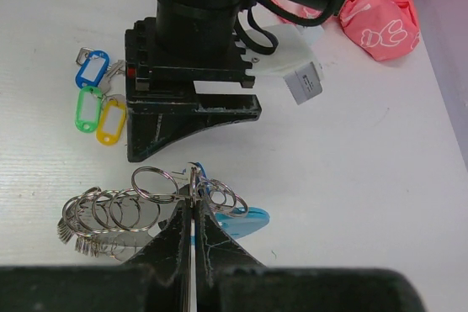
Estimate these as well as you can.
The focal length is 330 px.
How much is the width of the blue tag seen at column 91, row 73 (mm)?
24 millimetres
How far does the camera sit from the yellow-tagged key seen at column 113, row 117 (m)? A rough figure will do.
0.33 metres
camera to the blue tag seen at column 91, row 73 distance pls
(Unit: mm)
333 millimetres
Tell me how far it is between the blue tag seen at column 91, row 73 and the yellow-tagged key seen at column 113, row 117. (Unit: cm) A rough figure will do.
5 centimetres
